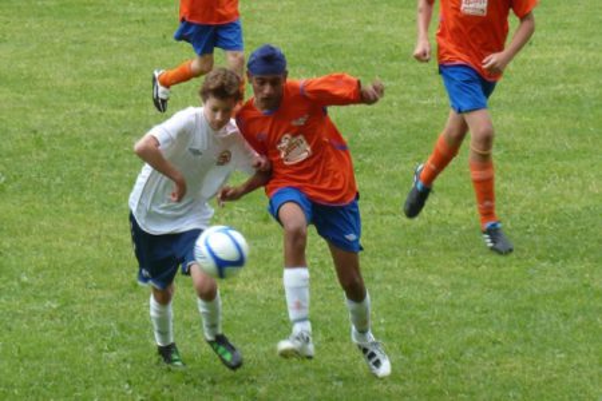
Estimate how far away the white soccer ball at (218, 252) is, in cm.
1526.6
